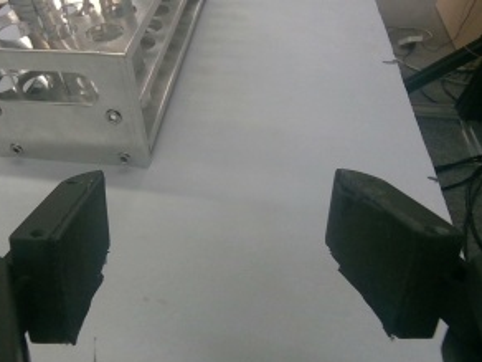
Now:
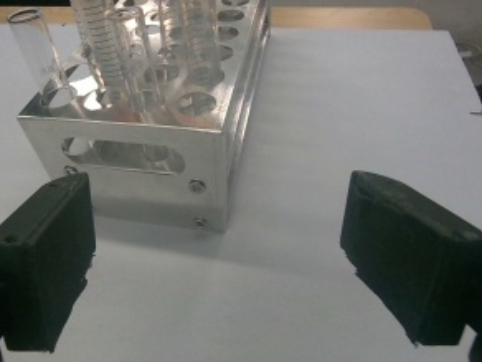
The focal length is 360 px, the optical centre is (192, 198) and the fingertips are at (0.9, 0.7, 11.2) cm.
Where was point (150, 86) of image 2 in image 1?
[63, 20]
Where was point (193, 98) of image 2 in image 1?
[103, 28]
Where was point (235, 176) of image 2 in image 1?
[159, 115]
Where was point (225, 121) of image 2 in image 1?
[130, 46]
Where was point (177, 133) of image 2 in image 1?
[85, 58]
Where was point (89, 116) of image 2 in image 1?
[3, 46]
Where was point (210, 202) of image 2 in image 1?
[128, 133]
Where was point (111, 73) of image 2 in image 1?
[26, 8]
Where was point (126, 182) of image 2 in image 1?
[47, 118]
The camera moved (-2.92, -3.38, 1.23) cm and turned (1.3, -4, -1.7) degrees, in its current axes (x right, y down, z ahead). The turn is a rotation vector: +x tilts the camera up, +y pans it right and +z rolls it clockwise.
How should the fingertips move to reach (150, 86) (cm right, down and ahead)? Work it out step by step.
Match in image 1: (63, 20)
Lens distortion: small
With the camera's turn undone = (63, 20) rotated by (-1.3, 4, 1.7) degrees = (97, 30)
Disparity in y = 30 - 86 = -56 px
Pixels from centre = 30 - 198 = -168 px
Depth = (focal length * move down - pixels from centre * move ahead) / disparity = (360 * (-3.38) - (-168) * 1.23) / (-56) = (-1216.8 - (-206.64)) / (-56) = -1010.16 / (-56) = 18.0 cm
Right of the camera = (x - centre x) * depth / focal length = (150 - 192) * 18.0 / 360 = -2.1 cm
Down from the camera = (y - centre y) * depth / focal length = (86 - 198) * 18.0 / 360 = -5.6 cm
From the fingertips = (right, down, depth) - fingertips = (-2.1, -5.6, 18.0) - (0.9, 0.7, 11.2) = (-3.0, -6.3, 6.8) cm
Is that point where the fingertips would close? no
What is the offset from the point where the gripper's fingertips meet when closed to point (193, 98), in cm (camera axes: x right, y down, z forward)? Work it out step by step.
Match in image 1: (103, 28)
Lens distortion: small
With the camera's turn undone = (103, 28) rotated by (-1.3, 4, 1.7) degrees = (135, 38)
Disparity in y = 38 - 98 = -60 px
Pixels from centre = 38 - 198 = -160 px
Depth = (focal length * move down - pixels from centre * move ahead) / disparity = (360 * (-3.38) - (-160) * 1.23) / (-60) = (-1216.8 - (-196.8)) / (-60) = -1020 / (-60) = 17.0 cm
Right of the camera = (x - centre x) * depth / focal length = (193 - 192) * 17.0 / 360 = 0.0 cm
Down from the camera = (y - centre y) * depth / focal length = (98 - 198) * 17.0 / 360 = -4.7 cm
From the fingertips = (right, down, depth) - fingertips = (0.0, -4.7, 17.0) - (0.9, 0.7, 11.2) = (-0.9, -5.4, 5.8) cm
Is that point where the fingertips would close? no
